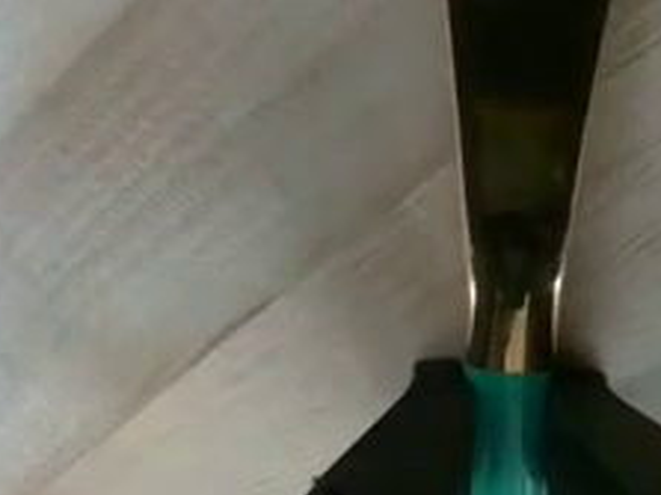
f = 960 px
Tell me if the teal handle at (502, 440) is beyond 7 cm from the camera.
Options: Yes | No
Yes
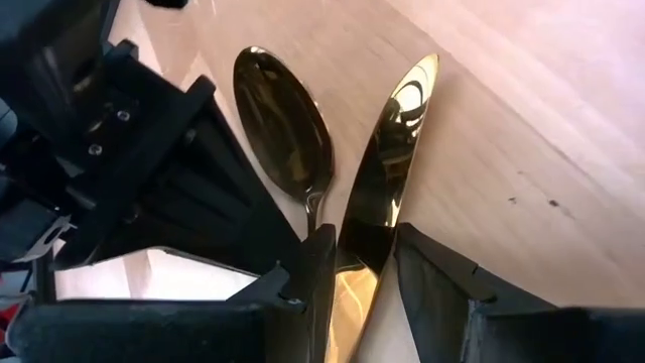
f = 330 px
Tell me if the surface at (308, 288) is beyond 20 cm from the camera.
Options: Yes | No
No
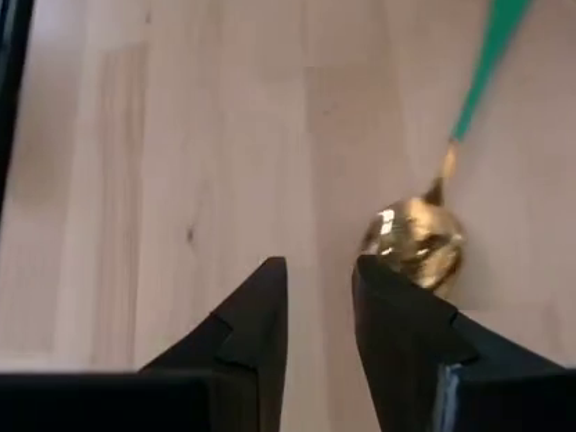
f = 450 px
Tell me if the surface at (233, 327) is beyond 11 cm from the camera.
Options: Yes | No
No
